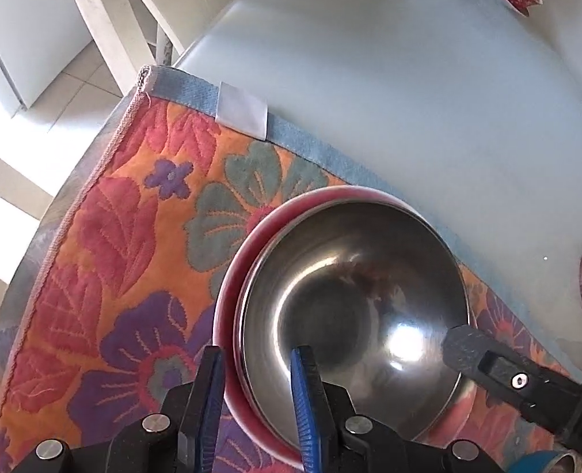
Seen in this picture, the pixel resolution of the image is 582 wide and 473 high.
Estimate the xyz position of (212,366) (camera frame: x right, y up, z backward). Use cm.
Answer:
(-2.3, -3.8, -9.7)

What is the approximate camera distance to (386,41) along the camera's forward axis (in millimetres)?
301

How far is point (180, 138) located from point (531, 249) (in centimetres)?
35.9

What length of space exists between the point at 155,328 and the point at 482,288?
25.7 cm

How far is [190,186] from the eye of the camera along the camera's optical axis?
192 mm

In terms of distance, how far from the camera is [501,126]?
34.8 cm

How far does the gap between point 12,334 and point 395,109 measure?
32.0 cm

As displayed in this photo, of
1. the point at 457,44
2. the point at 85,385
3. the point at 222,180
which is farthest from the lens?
the point at 457,44

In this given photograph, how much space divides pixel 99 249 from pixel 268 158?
114 mm

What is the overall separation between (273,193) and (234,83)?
0.287ft

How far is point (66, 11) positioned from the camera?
642 mm

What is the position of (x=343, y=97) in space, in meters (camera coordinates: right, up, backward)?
(0.042, 0.109, -0.261)

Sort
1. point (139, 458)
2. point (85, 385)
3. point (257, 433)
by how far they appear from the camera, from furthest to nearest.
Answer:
point (85, 385) > point (257, 433) > point (139, 458)

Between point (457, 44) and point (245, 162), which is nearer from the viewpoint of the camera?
point (245, 162)

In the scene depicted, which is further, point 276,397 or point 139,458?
point 276,397

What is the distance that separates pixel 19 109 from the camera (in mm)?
720

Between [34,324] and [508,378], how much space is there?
218 millimetres

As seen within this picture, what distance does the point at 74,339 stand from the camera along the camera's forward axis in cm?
15.2

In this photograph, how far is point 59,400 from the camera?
141mm

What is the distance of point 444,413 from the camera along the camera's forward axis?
14.1 cm

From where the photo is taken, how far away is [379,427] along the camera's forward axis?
0.073 meters

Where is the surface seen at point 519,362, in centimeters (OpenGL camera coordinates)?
(8.1, -4.1, -9.8)

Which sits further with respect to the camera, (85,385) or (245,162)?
(245,162)
